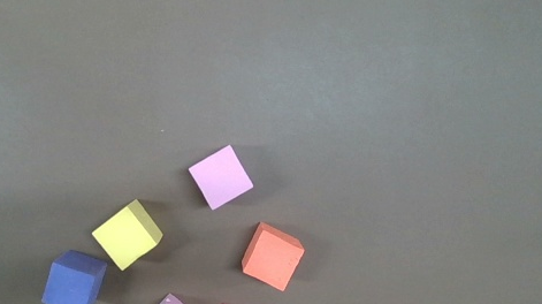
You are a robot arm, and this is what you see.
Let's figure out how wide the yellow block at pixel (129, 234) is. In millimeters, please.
Around 72 millimeters across.
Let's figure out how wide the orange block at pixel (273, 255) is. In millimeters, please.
Around 66 millimeters across.
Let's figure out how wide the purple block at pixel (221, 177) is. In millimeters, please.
Around 56 millimeters across.
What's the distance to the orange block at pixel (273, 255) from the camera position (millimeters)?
The depth is 564 millimeters.
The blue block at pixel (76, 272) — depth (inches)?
It's 22.7 inches away.
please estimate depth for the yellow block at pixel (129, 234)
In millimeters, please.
About 560 millimeters.
